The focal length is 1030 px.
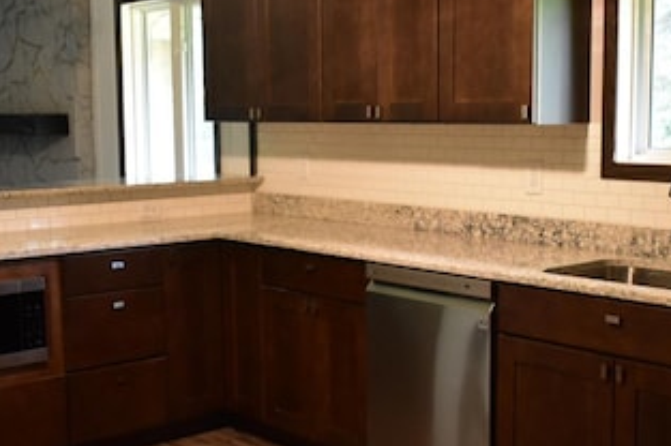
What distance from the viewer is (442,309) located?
3.62 m

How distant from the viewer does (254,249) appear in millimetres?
4515

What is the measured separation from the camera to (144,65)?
21.0 feet

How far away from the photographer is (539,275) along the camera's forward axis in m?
3.31

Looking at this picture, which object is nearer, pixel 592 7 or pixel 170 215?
pixel 592 7

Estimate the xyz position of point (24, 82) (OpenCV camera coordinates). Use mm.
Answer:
(-2196, -991, 7436)

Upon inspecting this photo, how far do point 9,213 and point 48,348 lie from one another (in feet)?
2.40

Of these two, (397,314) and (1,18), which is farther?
(1,18)

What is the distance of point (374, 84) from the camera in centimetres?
424

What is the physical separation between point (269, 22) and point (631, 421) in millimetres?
2516

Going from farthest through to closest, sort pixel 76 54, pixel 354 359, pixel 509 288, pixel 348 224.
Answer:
pixel 76 54, pixel 348 224, pixel 354 359, pixel 509 288

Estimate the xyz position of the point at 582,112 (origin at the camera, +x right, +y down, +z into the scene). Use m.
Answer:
(0.92, -0.41, 3.84)

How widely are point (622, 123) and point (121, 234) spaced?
215 centimetres

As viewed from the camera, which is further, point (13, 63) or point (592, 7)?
point (13, 63)

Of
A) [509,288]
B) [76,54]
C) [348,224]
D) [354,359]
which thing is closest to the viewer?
[509,288]

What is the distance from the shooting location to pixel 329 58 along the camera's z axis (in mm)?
4431

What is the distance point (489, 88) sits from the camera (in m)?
3.77

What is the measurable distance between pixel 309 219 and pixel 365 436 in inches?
55.2

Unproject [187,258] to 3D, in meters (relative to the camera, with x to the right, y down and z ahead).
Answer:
(-0.65, 0.16, 4.58)

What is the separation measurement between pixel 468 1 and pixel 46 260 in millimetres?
1928

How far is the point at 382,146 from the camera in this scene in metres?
4.78

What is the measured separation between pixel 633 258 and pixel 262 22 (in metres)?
2.03

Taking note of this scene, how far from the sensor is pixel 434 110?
13.1 ft
